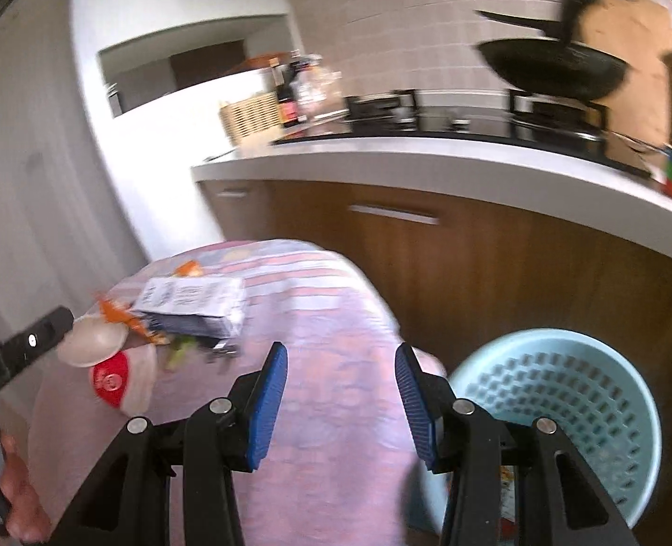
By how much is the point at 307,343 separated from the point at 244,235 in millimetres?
626

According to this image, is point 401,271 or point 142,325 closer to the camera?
point 142,325

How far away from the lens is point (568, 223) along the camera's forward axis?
0.797 ft

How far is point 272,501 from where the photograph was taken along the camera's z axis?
0.516 ft

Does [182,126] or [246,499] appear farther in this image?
[182,126]

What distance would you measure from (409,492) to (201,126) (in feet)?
3.25

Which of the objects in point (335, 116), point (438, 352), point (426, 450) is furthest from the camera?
point (335, 116)

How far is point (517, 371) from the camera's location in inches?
11.38

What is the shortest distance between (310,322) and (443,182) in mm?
224

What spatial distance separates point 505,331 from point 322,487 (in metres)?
0.36

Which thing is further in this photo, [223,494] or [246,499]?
[246,499]

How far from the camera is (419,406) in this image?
83 millimetres

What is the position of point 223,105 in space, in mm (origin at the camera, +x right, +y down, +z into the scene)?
(-372, -553, 794)

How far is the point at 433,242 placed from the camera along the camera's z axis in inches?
15.76

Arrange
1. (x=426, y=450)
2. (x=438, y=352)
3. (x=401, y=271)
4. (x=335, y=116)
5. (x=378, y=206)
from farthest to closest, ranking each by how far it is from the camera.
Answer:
(x=335, y=116) → (x=438, y=352) → (x=401, y=271) → (x=378, y=206) → (x=426, y=450)

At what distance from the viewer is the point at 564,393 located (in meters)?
0.27

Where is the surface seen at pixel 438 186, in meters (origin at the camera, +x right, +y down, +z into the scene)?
(0.124, -0.106, 0.328)

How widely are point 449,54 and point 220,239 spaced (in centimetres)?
95.0

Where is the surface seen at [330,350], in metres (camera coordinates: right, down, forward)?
(-0.005, 0.071, 0.263)

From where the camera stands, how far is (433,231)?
387 mm

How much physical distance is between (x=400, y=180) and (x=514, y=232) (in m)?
0.16

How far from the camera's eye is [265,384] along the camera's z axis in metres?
0.09

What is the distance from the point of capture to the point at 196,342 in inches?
11.89
